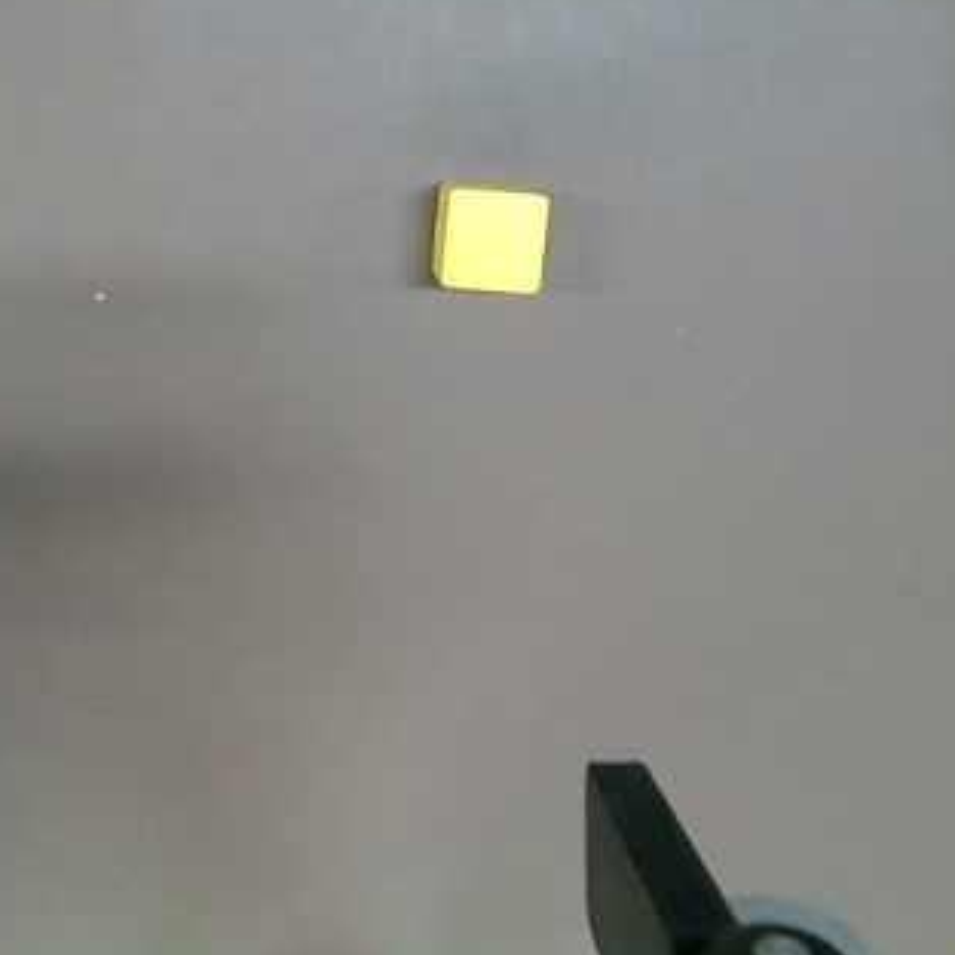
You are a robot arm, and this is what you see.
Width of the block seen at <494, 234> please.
roughly 56 millimeters
